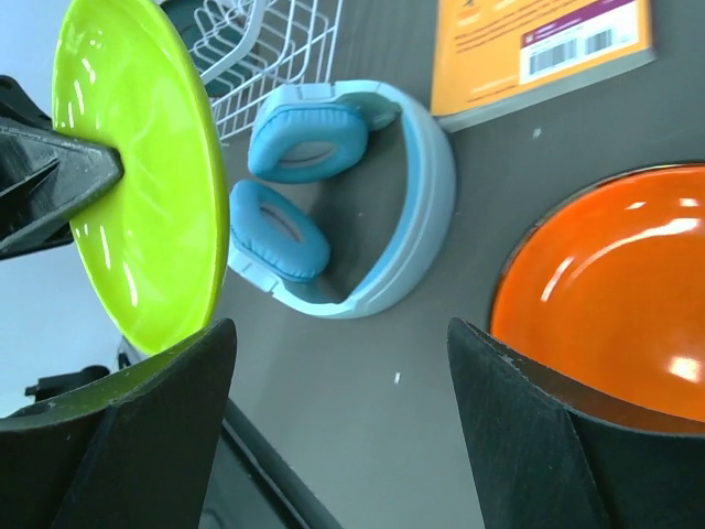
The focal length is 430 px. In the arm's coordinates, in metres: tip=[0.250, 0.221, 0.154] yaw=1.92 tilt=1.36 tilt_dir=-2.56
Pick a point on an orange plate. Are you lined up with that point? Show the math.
Orange plate: pixel (600, 300)
Where the gripper would land, going straight down: (525, 371)
Gap right in the image ≈ 0.049 m
Gap up in the image ≈ 0.028 m
Image right, in the arm's axes = (cos(yaw), sin(yaw)) = (cos(1.92), sin(1.92)) = (-0.342, 0.940)
Image up, in the arm's axes = (-sin(yaw), cos(yaw)) = (-0.940, -0.342)
Move = gap right × image right + gap up × image up = 0.049 × (-0.342, 0.940) + 0.028 × (-0.940, -0.342) = (-0.043, 0.036) m
Goal = tip + move = (0.250, 0.221) + (-0.043, 0.036) = (0.207, 0.257) m
Distance to move = √((-0.043)² + 0.036²) = 0.056 m
Lined up (within 0.02 m)? 0.056 ≥ 0.02, so no
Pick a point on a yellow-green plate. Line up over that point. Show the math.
Yellow-green plate: pixel (128, 93)
Where the gripper would land, going straight down: (525, 371)
Gap right in the image ≈ -0.062 m
Gap up in the image ≈ 0.101 m
Image right, in the arm's axes = (cos(yaw), sin(yaw)) = (cos(1.92), sin(1.92)) = (-0.342, 0.940)
Image up, in the arm's axes = (-sin(yaw), cos(yaw)) = (-0.940, -0.342)
Move = gap right × image right + gap up × image up = -0.062 × (-0.342, 0.940) + 0.101 × (-0.940, -0.342) = (-0.074, -0.093) m
Goal = tip + move = (0.250, 0.221) + (-0.074, -0.093) = (0.176, 0.128) m
Distance to move = √((-0.074)² + (-0.093)²) = 0.119 m
Lined up before the move (within 0.02 m)? 0.119 ≥ 0.02, so no
